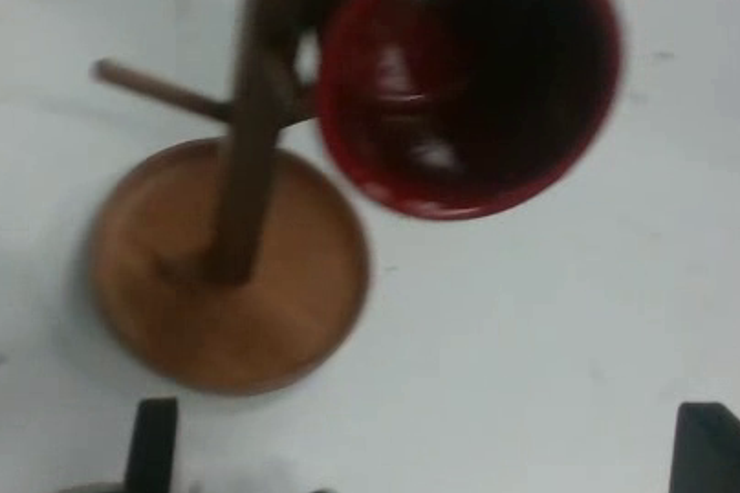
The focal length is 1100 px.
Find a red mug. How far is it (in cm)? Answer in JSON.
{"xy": [473, 52], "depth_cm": 43.7}
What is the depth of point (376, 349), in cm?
57.5
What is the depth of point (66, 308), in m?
0.573
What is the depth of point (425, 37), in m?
0.438
